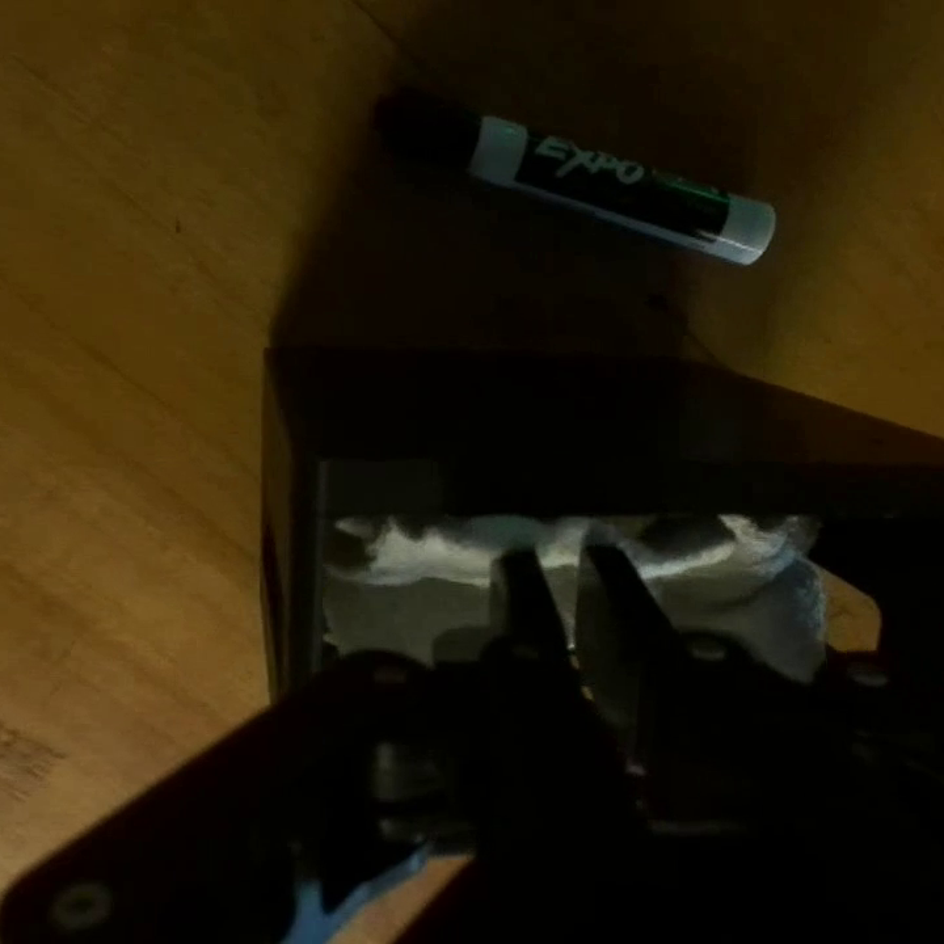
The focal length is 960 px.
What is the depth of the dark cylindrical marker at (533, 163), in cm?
27.9
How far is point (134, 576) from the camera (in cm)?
29.8
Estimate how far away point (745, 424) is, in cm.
20.6
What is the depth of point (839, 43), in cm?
28.8
